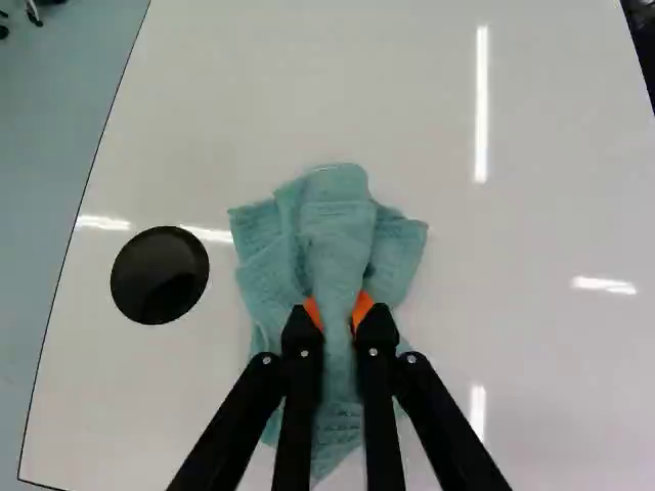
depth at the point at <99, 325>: 0.212 m
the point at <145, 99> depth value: 0.259 m
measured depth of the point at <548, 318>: 0.213 m
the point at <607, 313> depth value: 0.214 m
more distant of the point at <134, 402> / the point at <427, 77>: The point at <427, 77>
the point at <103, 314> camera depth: 0.214 m
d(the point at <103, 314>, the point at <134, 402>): 0.082 m
